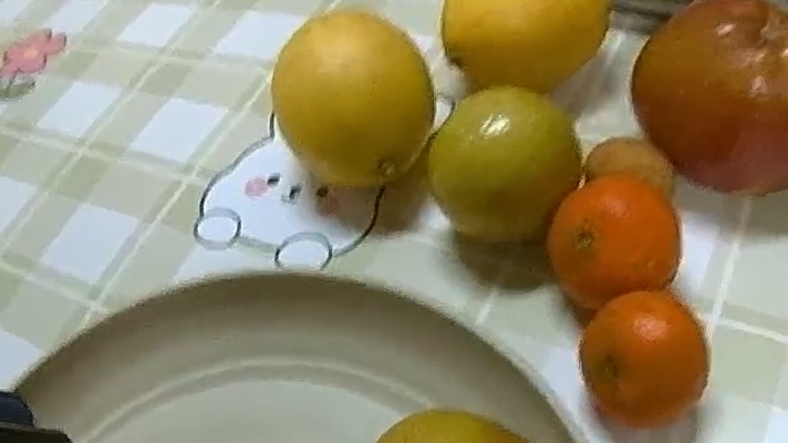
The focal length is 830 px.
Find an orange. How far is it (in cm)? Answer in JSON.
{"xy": [614, 229], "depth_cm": 22.5}
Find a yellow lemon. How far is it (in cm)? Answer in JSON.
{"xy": [522, 20], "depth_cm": 27.2}
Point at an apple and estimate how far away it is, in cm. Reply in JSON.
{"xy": [737, 90], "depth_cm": 23.2}
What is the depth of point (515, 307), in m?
0.252
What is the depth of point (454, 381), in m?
0.221
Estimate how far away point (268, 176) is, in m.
0.298
